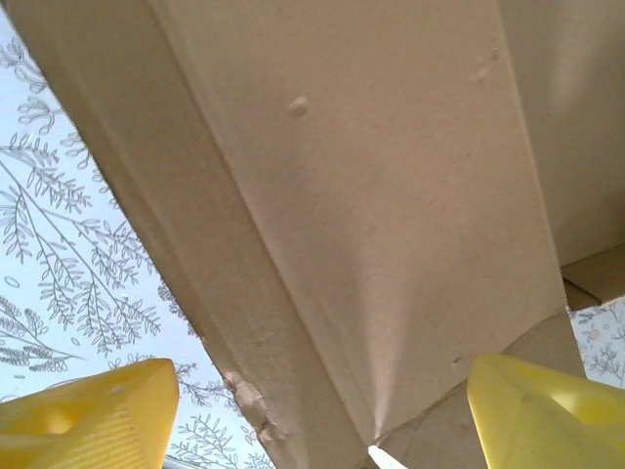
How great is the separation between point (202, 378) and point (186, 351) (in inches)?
0.91

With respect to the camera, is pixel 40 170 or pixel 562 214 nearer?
pixel 40 170

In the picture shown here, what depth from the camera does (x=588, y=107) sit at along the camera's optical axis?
0.256m

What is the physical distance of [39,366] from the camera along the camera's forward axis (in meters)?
0.222

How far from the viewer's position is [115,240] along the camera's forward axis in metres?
0.217

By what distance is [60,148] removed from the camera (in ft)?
0.654

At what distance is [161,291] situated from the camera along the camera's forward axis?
0.230m

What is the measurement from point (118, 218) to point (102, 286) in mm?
42

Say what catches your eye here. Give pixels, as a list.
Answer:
- box (391, 195)

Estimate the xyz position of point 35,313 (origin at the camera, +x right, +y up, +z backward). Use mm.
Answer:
(-160, -45, -215)

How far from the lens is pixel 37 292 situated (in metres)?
0.213

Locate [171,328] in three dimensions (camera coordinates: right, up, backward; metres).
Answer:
(-0.090, -0.058, -0.237)

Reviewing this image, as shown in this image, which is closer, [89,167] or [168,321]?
[89,167]

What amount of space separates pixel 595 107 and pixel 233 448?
0.346 m

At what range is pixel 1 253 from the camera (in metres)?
0.204

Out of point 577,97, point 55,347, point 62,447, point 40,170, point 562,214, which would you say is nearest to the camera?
point 62,447

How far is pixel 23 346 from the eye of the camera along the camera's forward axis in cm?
21.7
